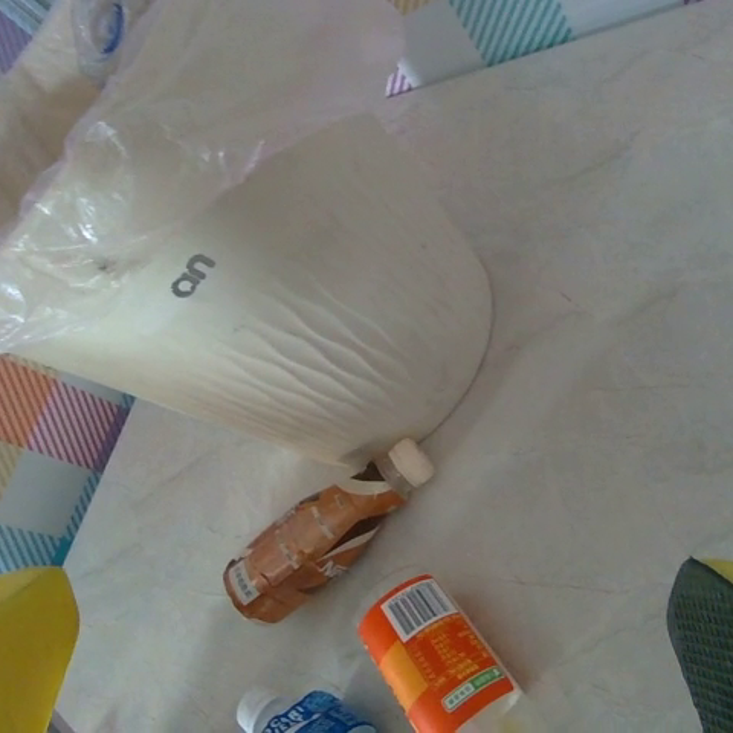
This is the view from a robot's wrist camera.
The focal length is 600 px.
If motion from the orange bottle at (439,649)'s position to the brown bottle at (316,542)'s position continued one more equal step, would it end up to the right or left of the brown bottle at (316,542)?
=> left
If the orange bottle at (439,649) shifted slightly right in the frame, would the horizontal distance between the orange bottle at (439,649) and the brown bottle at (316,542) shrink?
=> no
